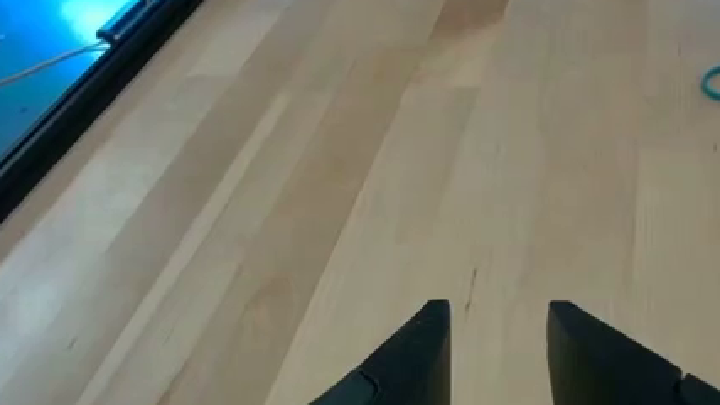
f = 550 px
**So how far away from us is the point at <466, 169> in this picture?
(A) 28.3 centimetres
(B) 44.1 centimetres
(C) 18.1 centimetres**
(A)

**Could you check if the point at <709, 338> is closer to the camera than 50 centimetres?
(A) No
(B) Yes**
(B)

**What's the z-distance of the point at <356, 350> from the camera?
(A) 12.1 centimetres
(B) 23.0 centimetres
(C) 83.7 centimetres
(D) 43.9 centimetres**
(B)

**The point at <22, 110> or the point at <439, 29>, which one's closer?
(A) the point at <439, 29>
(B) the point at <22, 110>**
(A)

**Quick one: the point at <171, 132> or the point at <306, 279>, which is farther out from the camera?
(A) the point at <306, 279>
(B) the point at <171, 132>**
(B)

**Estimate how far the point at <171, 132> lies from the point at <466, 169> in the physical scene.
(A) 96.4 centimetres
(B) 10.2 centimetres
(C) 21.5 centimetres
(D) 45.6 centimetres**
(C)

